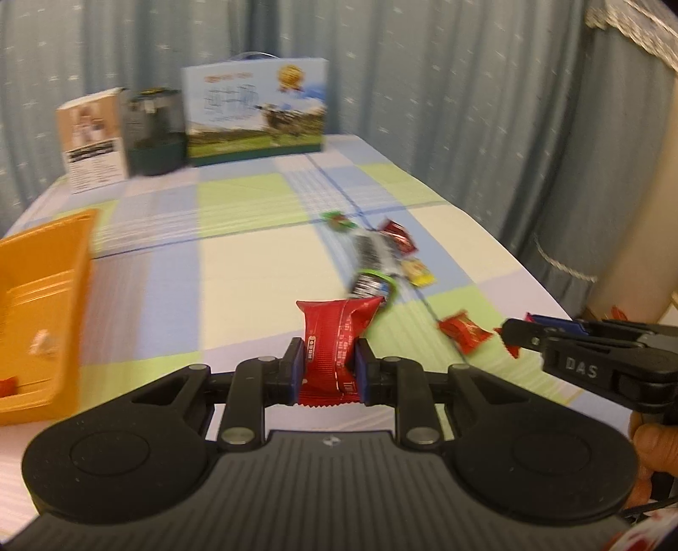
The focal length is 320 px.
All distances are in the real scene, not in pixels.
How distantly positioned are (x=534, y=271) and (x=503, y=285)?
108.3cm

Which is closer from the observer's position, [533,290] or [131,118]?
[533,290]

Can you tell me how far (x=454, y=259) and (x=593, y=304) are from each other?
1.318 meters

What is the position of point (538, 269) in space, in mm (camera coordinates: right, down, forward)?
(890, 7, 1147)

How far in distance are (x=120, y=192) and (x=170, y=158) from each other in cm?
11.5

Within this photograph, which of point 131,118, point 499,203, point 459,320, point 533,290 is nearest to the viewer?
point 459,320

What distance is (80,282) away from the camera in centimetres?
23.6

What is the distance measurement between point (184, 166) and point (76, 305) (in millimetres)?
426

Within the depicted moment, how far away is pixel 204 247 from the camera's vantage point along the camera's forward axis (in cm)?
35.9

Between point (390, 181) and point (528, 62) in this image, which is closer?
point (390, 181)

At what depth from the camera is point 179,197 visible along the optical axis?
456 millimetres

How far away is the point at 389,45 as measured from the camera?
27.21 inches

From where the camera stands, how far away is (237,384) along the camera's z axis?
0.083m

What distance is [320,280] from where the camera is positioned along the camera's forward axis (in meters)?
0.328

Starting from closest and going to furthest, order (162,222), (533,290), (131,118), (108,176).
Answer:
(533,290)
(162,222)
(131,118)
(108,176)

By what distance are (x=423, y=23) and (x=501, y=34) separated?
329mm

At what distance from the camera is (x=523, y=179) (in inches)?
43.08

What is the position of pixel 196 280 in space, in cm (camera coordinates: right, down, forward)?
(-14.2, 1.3, 31.4)

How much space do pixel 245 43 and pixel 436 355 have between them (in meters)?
0.741

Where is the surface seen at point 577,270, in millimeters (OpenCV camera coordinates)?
(1015, 8, 1014)

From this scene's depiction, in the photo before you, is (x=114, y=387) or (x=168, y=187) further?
(x=168, y=187)

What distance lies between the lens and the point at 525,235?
1.270 meters

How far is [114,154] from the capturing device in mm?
474
